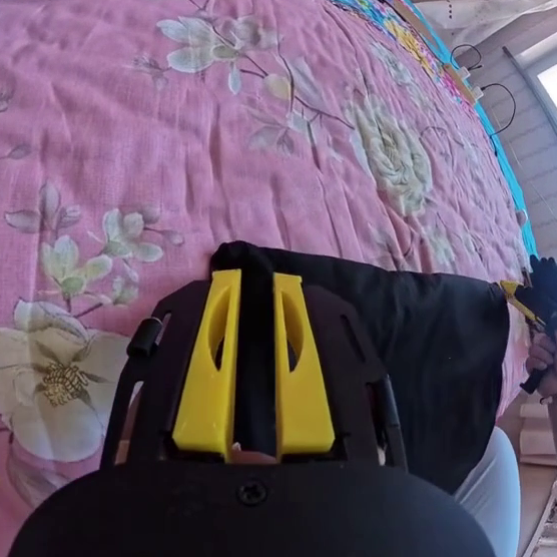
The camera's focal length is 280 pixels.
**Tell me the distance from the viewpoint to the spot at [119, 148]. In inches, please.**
About 6.0 in.

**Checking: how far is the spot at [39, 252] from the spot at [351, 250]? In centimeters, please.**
Estimated: 24.2 cm.

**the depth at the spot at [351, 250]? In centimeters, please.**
Looks like 26.0 cm.

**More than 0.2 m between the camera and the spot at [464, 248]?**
Yes.

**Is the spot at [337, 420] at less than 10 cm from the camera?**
Yes.

